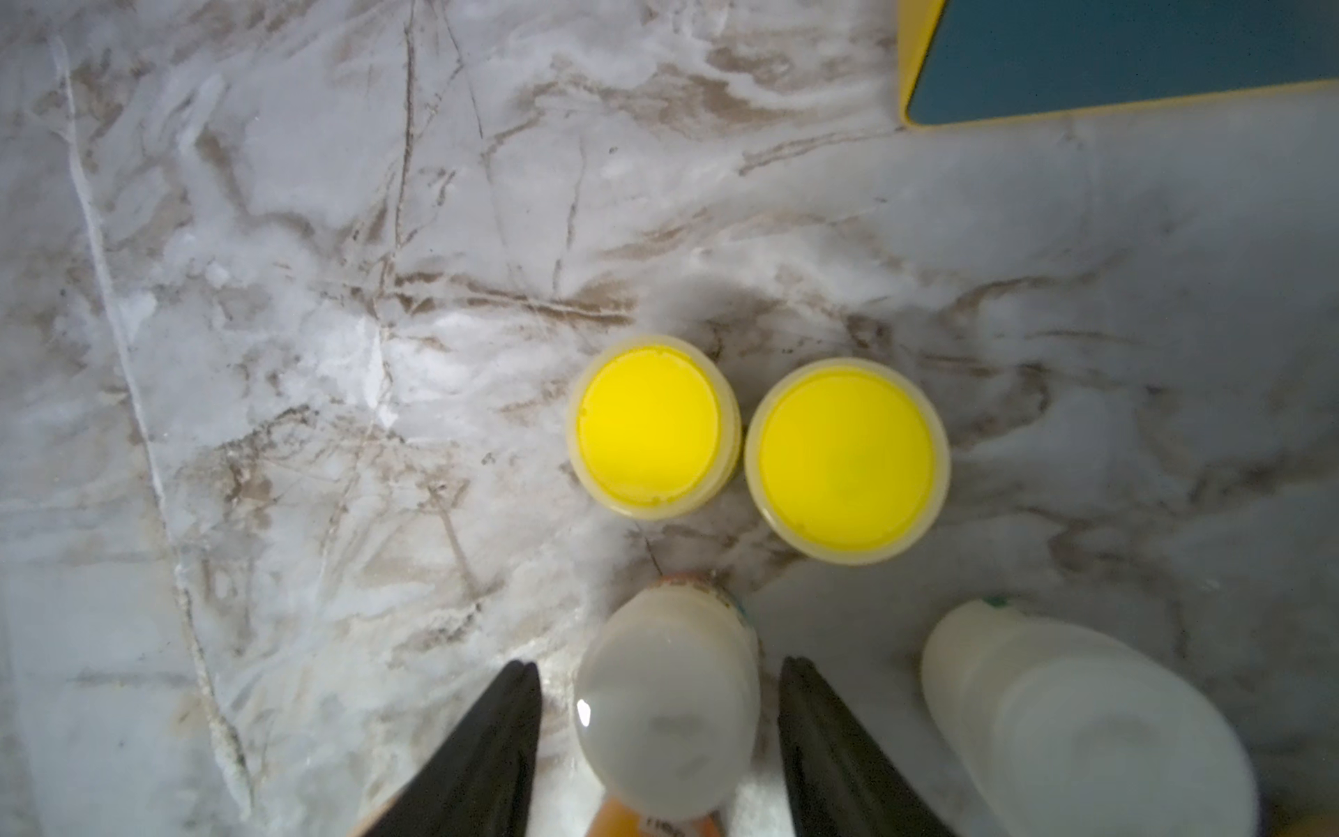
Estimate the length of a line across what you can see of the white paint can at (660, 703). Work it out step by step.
Real size ≈ 3.4 cm
Opposite edges: (576, 703), (761, 703)
Size in pixels = 761 - 576 = 185 px
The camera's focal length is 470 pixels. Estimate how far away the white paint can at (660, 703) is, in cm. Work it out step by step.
Depth = focal length * real size / size in pixels = 470 * 3.4 / 185 = 8.6 cm
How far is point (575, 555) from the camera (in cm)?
12.5
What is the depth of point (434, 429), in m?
0.138
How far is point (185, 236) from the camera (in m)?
0.170
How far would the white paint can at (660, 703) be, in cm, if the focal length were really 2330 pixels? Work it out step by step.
Depth = focal length * real size / size in pixels = 2330 * 3.4 / 185 = 42.8 cm
